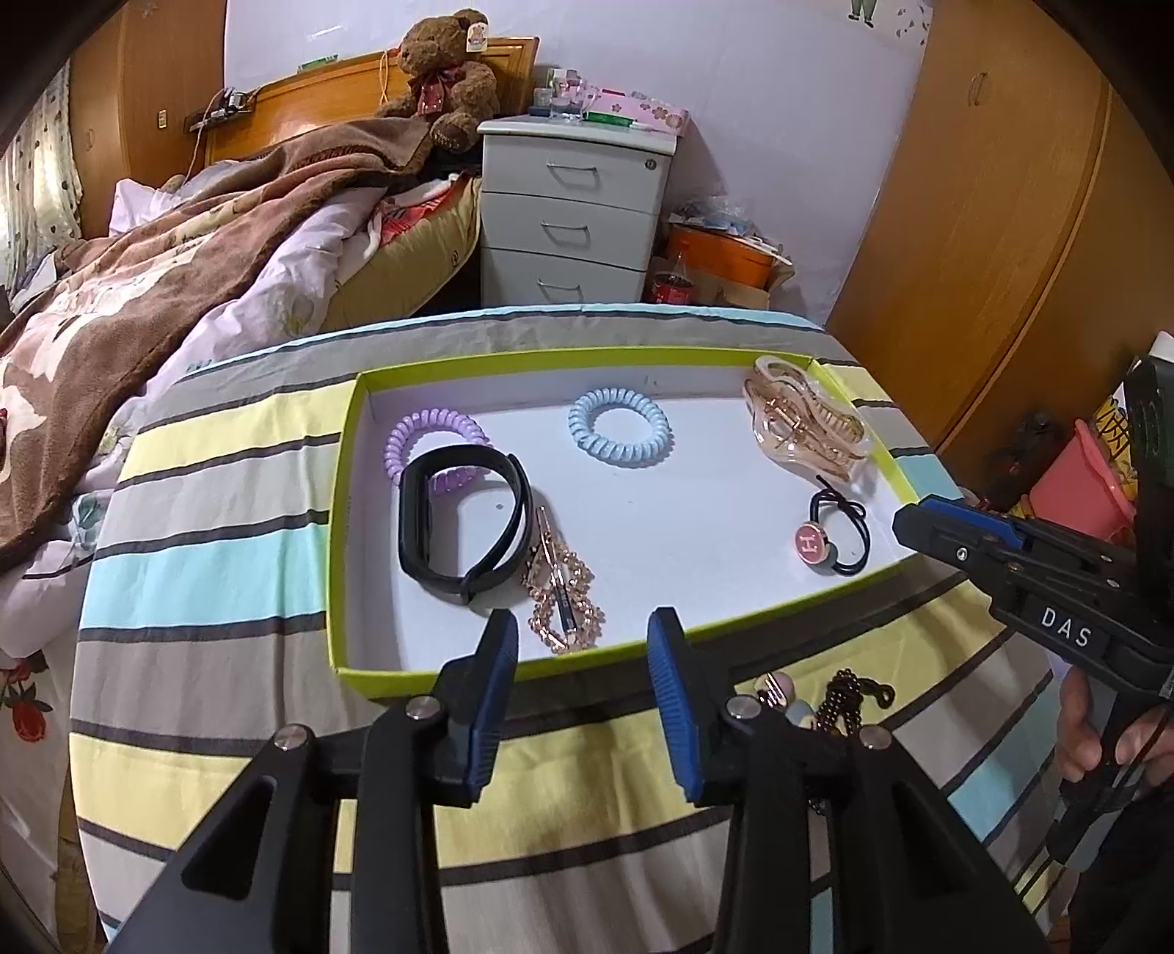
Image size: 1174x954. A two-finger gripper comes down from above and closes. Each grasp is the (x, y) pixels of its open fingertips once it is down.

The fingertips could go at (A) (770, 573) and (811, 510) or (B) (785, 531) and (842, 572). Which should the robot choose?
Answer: A

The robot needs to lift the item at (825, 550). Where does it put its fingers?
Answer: [[787, 556], [840, 547]]

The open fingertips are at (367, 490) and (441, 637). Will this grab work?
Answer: No

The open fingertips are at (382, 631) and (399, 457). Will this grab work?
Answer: No

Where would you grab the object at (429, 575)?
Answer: [[379, 545], [556, 517]]

